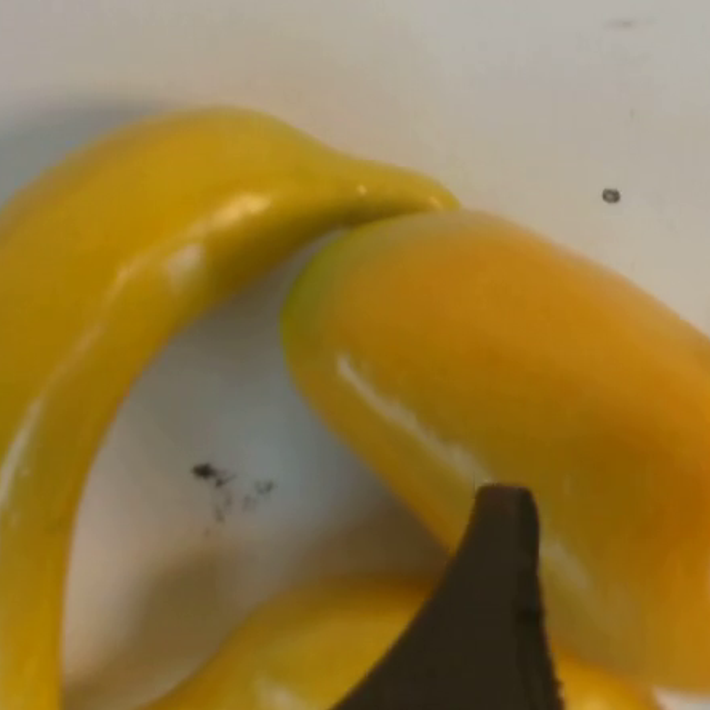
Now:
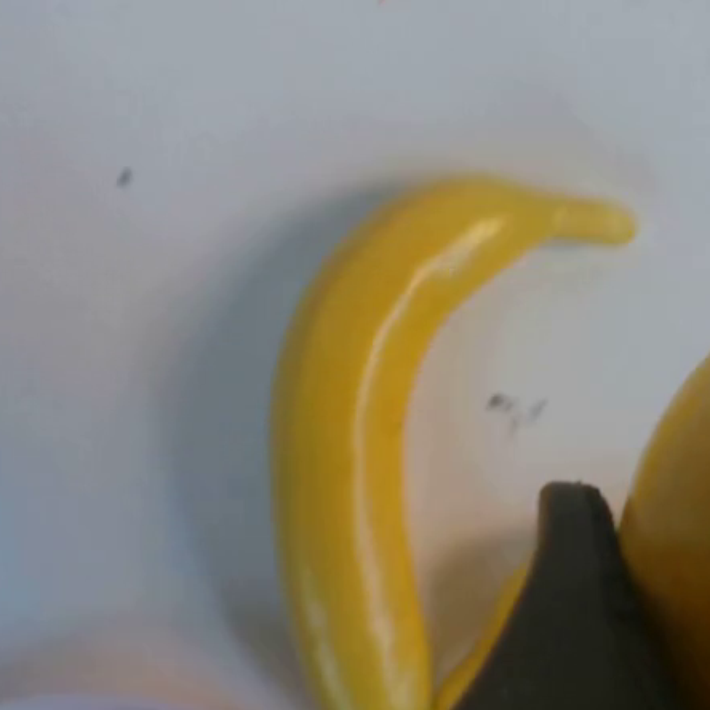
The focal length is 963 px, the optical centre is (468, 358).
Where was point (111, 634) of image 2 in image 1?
out of view
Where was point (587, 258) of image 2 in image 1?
hidden
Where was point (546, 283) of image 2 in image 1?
hidden
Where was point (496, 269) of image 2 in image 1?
[237, 283]
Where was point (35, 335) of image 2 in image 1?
out of view
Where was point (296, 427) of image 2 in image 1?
out of view
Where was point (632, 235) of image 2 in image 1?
hidden
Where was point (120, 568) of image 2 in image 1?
out of view
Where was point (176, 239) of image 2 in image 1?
out of view
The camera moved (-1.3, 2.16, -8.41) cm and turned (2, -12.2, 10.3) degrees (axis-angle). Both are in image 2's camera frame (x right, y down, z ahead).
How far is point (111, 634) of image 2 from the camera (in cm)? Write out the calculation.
Same point in image 1: out of view, so can't triangulate
Estimated depth ≈ 28.9 cm
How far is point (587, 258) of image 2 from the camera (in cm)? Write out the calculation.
Same point in image 1: hidden, so can't triangulate
Estimated depth ≈ 29.2 cm
